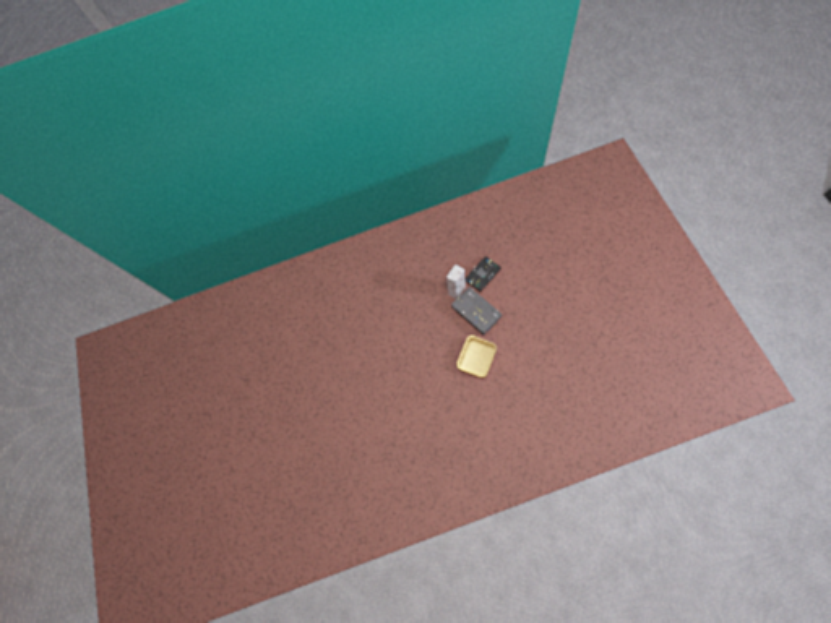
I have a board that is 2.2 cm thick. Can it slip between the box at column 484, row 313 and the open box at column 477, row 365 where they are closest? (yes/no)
No
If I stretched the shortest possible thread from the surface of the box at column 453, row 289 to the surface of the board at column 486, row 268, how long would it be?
1.2 cm
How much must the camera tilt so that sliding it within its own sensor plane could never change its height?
21°
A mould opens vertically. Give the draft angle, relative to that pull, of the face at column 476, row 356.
90°
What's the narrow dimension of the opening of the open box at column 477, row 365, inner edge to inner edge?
5.5 cm
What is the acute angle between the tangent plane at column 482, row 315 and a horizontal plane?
1°
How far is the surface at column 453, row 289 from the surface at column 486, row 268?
10.3 cm
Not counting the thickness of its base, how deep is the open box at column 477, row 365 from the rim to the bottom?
1.8 cm
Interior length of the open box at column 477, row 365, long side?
6.6 cm
